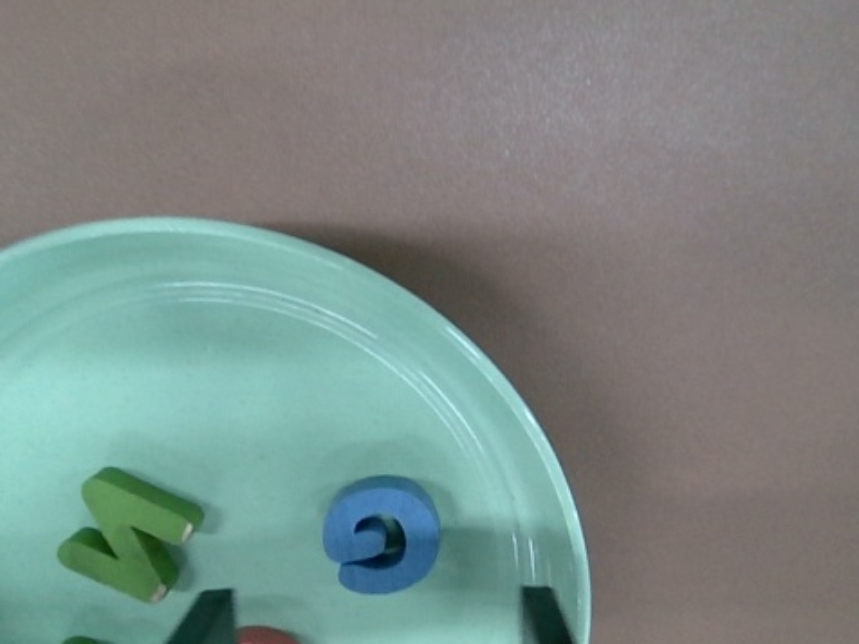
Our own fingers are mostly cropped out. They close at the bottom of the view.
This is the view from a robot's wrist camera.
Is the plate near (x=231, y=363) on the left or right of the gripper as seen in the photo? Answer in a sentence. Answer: Compared with the jaws, the plate is off to the left.
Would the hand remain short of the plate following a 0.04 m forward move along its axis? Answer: no
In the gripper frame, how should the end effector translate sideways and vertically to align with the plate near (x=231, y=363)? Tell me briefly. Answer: Move the gripper 0.038 m left and 0.057 m up.
